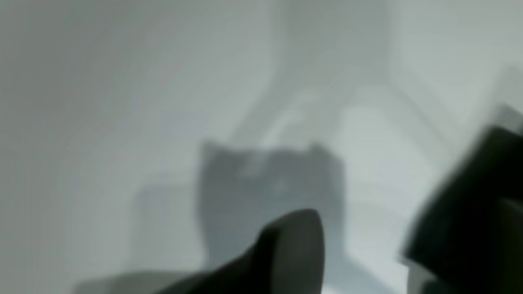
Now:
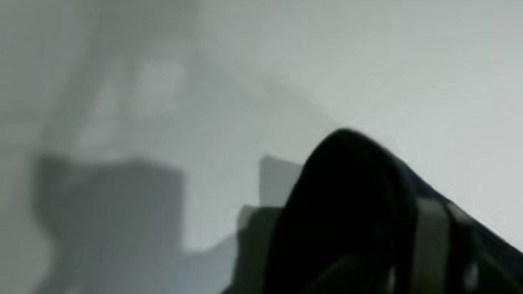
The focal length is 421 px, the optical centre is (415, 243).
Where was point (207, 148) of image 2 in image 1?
[440, 23]
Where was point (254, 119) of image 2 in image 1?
[496, 4]
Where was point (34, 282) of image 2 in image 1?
[243, 118]
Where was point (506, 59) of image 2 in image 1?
out of view
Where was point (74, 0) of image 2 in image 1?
out of view
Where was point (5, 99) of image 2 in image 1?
out of view
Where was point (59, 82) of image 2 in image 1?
out of view
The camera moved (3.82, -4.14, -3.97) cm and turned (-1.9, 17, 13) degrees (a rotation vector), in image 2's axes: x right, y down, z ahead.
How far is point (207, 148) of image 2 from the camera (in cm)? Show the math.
Same point in image 1: (440, 23)
Lens distortion: small
With the camera's turn undone = (440, 23) rotated by (1.9, -17, -13) degrees = (257, 9)
Disparity in y = 9 - 148 = -139 px
Pixels from centre = 9 - 243 = -234 px
Depth = (focal length · move down - pixels from centre · move ahead) / disparity = (421 · (-4.14) - (-234) · (-3.97)) / (-139) = (-1742.94 - 928.98) / (-139) = -2671.92 / (-139) = 19.2 cm
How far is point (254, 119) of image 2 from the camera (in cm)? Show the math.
Same point in image 1: (496, 4)
Lens distortion: small
With the camera's turn undone = (496, 4) rotated by (1.9, -17, -13) degrees = (312, -15)
Disparity in y = -15 - 119 = -134 px
Pixels from centre = -15 - 243 = -258 px
Depth = (focal length · move down - pixels from centre · move ahead) / disparity = (421 · (-4.14) - (-258) · (-3.97)) / (-134) = (-1742.94 - 1024.26) / (-134) = -2767.2 / (-134) = 20.7 cm
